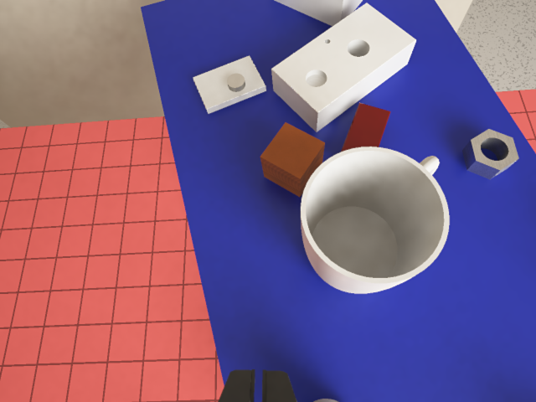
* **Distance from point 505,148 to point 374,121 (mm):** 123 millimetres
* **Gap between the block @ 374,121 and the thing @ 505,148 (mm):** 78 millimetres
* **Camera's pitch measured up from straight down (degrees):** 22 deg
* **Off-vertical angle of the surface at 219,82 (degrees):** 90 deg
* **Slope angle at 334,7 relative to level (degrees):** 90 deg
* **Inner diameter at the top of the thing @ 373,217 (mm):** 90 millimetres
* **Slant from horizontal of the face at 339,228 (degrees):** 0 deg
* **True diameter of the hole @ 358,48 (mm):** 23 millimetres
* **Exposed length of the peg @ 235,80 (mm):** 7 millimetres
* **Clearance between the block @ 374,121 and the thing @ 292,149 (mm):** 17 millimetres
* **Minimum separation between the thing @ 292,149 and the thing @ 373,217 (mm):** 24 millimetres
